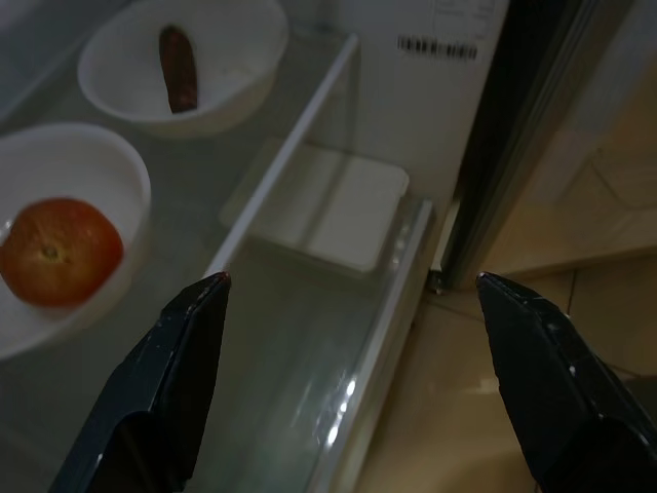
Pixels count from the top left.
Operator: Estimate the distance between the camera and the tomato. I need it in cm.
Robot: 19.5 cm.
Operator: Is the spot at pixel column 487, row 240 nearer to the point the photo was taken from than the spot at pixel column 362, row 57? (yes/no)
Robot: No.
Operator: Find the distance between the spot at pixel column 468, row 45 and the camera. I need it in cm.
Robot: 30.7 cm.
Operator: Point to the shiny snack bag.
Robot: Not in view.
